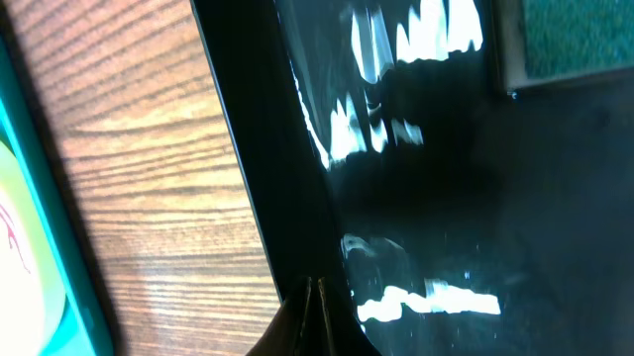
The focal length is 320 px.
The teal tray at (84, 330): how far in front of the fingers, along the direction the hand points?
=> It's 4.9 cm.
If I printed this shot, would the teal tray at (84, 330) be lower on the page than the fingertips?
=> Yep.
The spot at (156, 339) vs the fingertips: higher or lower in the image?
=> In the image, the spot at (156, 339) appears lower than the fingertips.
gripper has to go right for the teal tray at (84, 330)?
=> nope
